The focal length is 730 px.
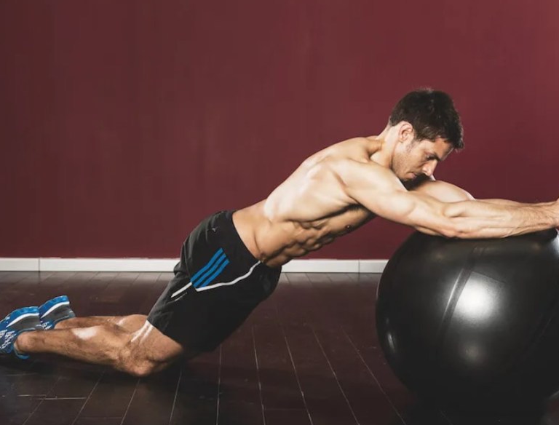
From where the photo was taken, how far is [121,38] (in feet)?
17.7

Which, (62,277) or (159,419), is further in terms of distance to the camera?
(62,277)

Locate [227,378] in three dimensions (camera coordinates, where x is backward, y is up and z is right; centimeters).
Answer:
(-285, -65, -20)

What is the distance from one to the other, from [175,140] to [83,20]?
108 cm

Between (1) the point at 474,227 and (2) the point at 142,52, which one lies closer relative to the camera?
(1) the point at 474,227

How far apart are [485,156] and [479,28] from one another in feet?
3.19

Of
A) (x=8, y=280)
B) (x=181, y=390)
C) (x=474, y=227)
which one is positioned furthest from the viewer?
(x=8, y=280)

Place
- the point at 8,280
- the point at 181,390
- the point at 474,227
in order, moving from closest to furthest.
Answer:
the point at 474,227, the point at 181,390, the point at 8,280

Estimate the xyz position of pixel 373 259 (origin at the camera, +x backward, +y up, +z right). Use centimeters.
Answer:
(-562, -36, 72)

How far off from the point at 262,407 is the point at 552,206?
1.17 m

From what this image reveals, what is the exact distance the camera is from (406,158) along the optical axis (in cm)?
260

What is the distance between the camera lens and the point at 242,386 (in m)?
2.75

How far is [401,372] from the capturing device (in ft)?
7.86

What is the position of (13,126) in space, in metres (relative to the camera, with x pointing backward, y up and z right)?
(-5.40, 0.63, -1.94)

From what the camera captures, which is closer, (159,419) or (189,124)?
(159,419)

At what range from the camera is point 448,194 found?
8.74ft

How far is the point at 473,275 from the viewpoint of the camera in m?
2.15

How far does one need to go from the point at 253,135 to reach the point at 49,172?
1529mm

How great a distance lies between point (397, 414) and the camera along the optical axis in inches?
95.9

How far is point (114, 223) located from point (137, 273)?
1.36 feet

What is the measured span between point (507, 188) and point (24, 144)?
366 centimetres

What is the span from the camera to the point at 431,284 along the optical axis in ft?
7.28

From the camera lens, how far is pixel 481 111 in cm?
559
